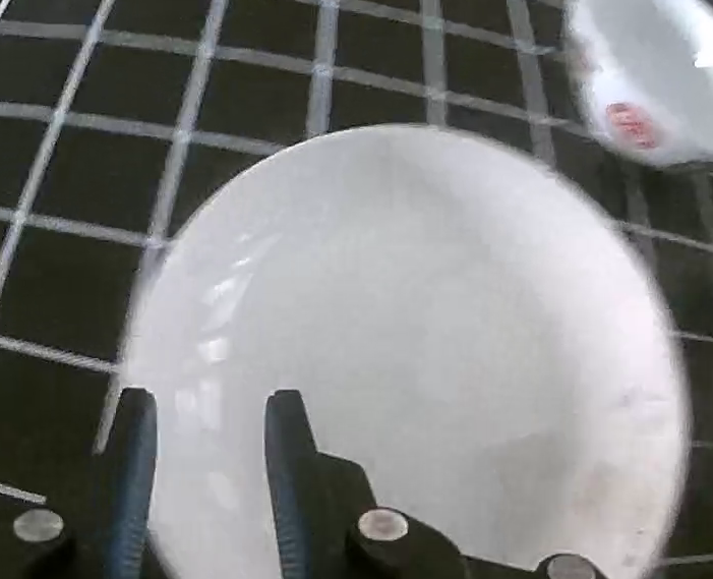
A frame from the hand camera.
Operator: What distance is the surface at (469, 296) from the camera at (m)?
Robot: 0.209 meters
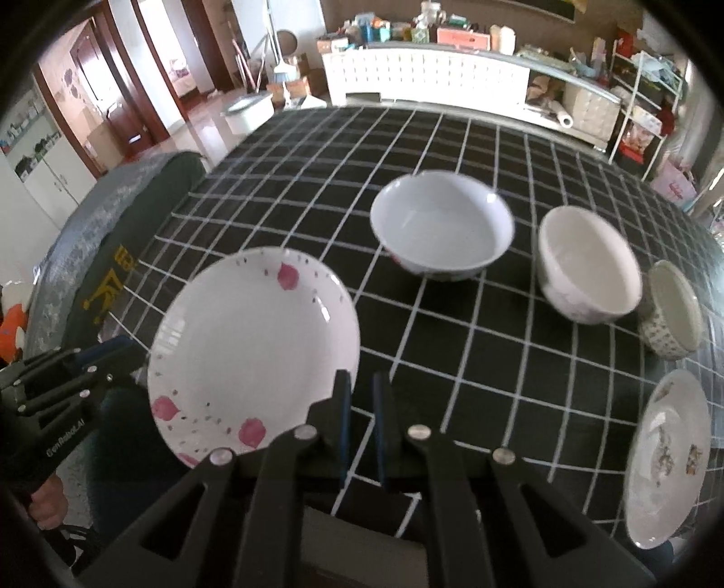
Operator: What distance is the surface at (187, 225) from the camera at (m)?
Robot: 0.332 meters
